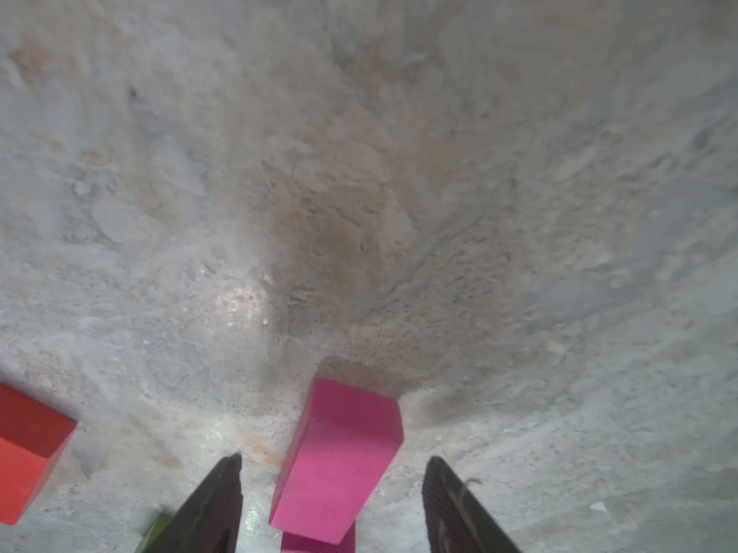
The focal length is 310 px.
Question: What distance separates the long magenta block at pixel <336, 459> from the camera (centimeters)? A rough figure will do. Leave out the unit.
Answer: 9

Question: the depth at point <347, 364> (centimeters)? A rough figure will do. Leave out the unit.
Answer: 10

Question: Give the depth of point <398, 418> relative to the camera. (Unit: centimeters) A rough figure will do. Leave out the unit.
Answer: 10

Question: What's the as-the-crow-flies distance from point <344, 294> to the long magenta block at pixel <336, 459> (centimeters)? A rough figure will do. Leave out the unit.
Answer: 5

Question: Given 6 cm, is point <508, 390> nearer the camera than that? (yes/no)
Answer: no

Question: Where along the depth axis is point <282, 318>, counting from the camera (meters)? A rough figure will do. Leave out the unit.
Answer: 0.09

